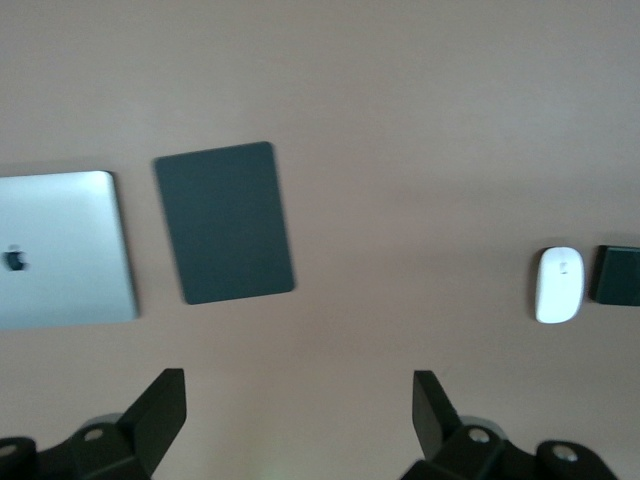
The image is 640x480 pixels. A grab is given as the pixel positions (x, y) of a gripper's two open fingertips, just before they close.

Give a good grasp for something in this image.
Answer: [[522, 268], [584, 256]]

